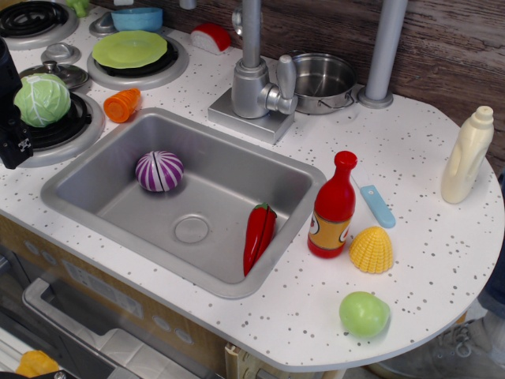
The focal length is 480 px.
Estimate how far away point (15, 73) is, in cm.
41.0
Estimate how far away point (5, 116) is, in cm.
39.8
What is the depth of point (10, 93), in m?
0.413
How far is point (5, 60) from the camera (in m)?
0.396
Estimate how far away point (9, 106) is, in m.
0.404
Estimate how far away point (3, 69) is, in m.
0.399
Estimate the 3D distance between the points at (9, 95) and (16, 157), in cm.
6.0
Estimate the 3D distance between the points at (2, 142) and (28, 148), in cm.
3.7
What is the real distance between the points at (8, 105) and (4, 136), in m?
0.027
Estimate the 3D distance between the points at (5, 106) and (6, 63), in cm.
3.6
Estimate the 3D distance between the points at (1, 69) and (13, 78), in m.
0.016
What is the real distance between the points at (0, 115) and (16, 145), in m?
0.028
